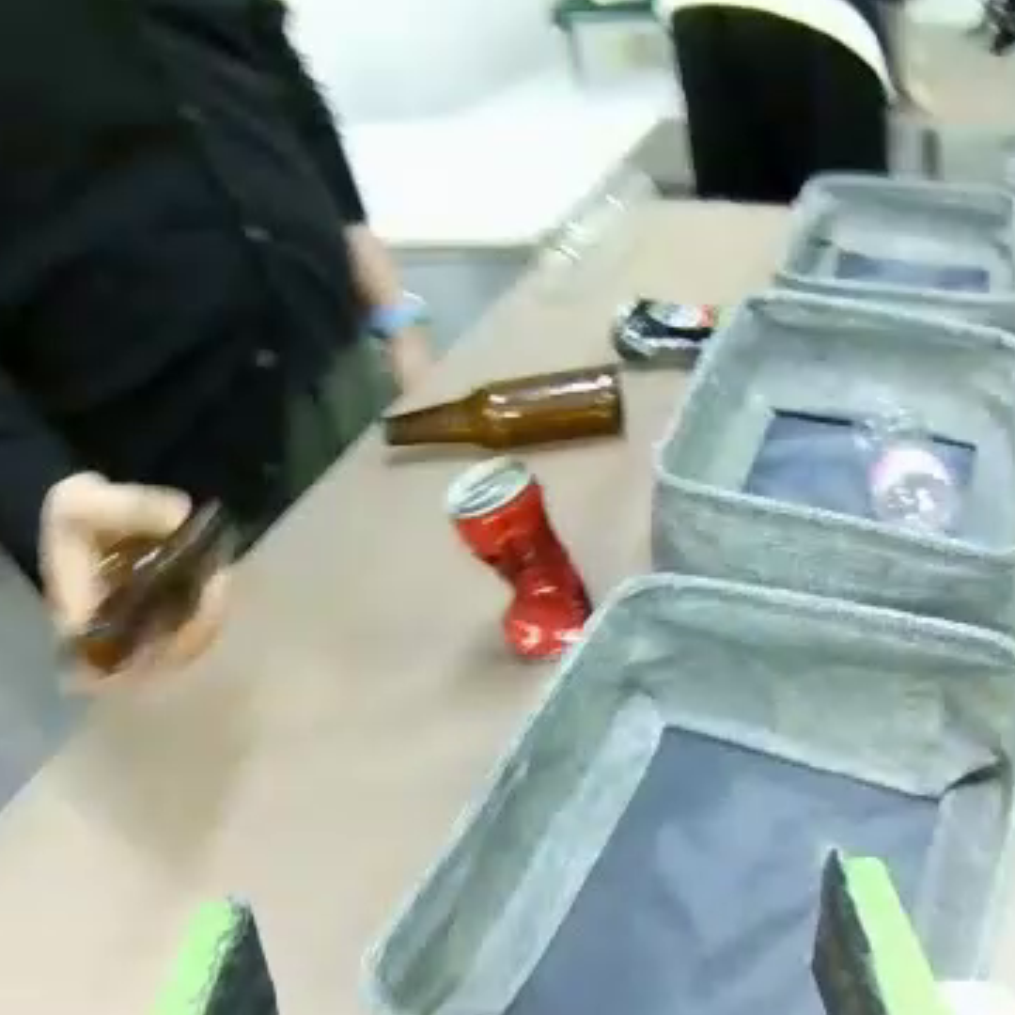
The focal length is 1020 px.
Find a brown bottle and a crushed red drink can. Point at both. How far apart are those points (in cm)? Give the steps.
Brown bottle: pixel (562, 407), depth ≈ 75.4 cm
Crushed red drink can: pixel (491, 500), depth ≈ 53.9 cm
Difference in the image plane ≈ 13.1 cm
Depth difference = 75.4 − 53.9 = 21.5 cm
Straight-line distance = √(difference in the image plane² + depth difference²) = √(13.1² + 21.5²) = 25.2 cm
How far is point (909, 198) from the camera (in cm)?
86.0
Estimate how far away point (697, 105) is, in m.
1.48
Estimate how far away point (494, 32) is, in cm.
245.0
